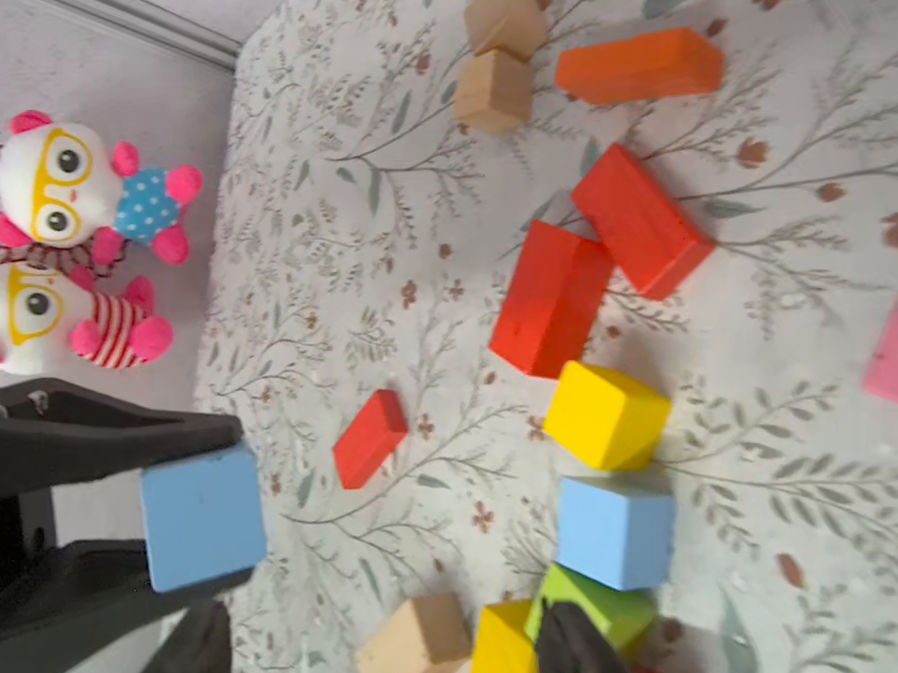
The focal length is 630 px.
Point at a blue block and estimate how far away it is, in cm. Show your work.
Pixel: (202, 521)
Edge pixels: (145, 532), (261, 504)
Apparent size = sqrt((261 - 145)^2 + (532 - 504)^2) = 119 px
Real size: about 2.8 cm
Depth = focal length * real size / apparent size = 630 * 2.8 / 119 = 14.8 cm
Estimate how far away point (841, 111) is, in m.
0.21
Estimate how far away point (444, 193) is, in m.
0.38
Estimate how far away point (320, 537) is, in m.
0.44
